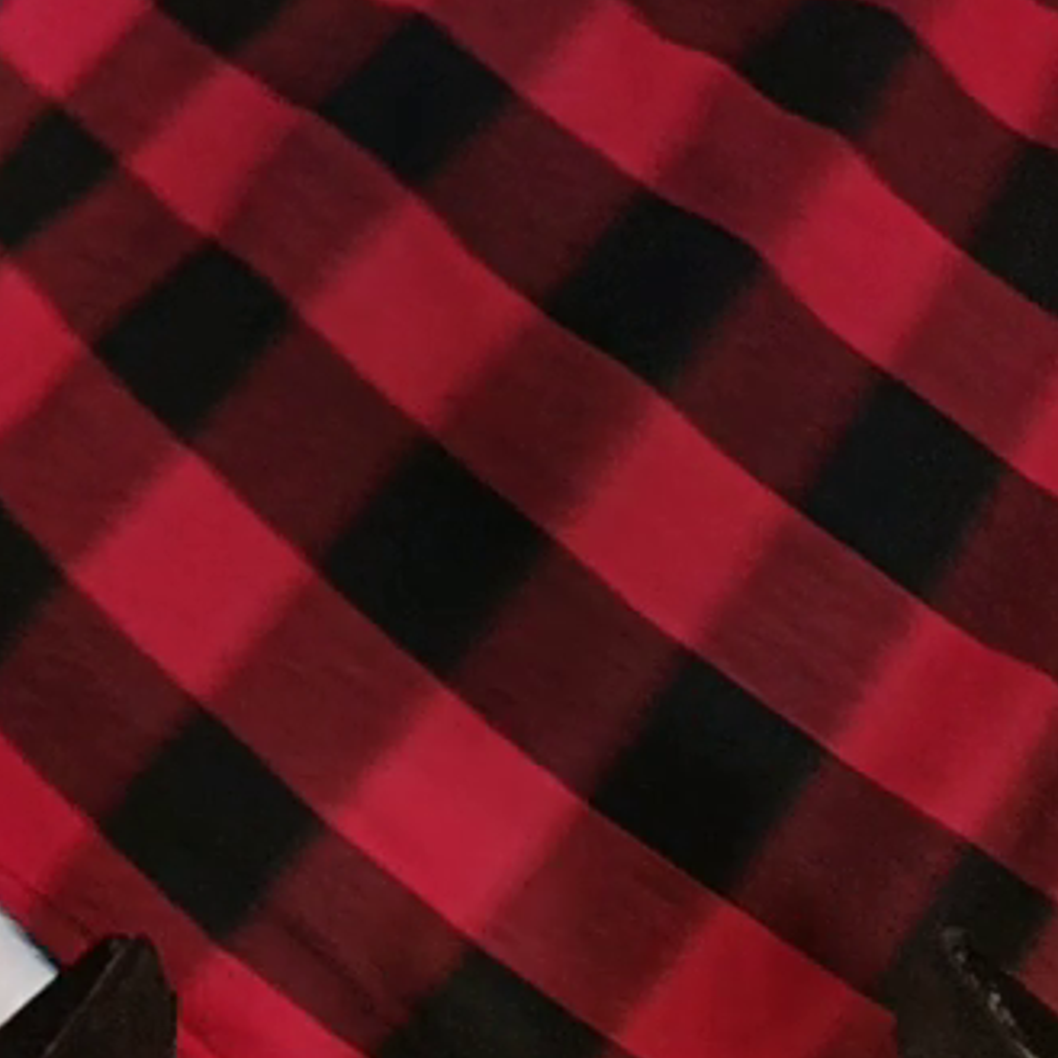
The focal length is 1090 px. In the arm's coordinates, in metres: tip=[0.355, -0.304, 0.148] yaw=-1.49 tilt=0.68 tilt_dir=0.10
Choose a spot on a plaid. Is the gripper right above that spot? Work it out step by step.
Plaid: pixel (705, 352)
Spot straight below the gripper: (542, 842)
Offset right in the image ~ 0.038 m
Offset up in the image ~ 0.110 m
Image right, in the arm's axes = (cos(yaw), sin(yaw)) = (cos(-1.49), sin(-1.49)) = (0.081, -0.997)
Image up, in the arm's axes = (-sin(yaw), cos(yaw)) = (0.997, 0.081)
Move = offset right * image right + offset up * image up = 0.038 * (0.081, -0.997) + 0.110 * (0.997, 0.081) = (0.113, -0.029) m
Target = tip + move = (0.355, -0.304) + (0.113, -0.029) = (0.468, -0.333) m
Length of the move = sqrt(0.113**2 + (-0.029)**2) = 0.117 m
Lined up (within 0.02 m)? 0.117 >= 0.02, so no
